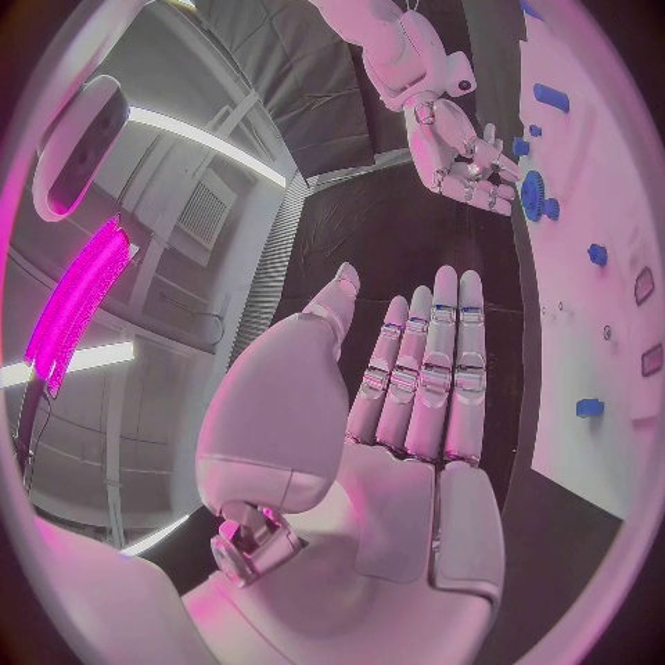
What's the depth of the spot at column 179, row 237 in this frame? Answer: 1.52 m.
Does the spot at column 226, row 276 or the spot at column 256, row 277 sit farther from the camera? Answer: The spot at column 226, row 276.
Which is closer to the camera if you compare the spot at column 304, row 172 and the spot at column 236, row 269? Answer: The spot at column 304, row 172.
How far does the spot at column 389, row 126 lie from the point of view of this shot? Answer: 0.86 m.
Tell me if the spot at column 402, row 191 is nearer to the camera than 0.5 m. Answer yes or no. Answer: No.
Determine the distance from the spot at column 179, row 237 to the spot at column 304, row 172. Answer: 1.49 m.
